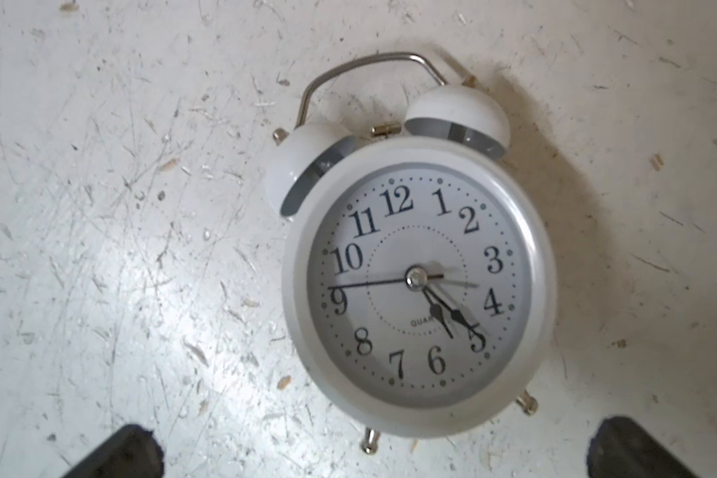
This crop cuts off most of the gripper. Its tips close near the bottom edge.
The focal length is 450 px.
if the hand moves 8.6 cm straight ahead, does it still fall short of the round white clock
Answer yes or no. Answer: No.
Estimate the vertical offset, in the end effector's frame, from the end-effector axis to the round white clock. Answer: Just 0.9 cm up.
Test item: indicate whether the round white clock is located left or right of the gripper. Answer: Hmm, right.
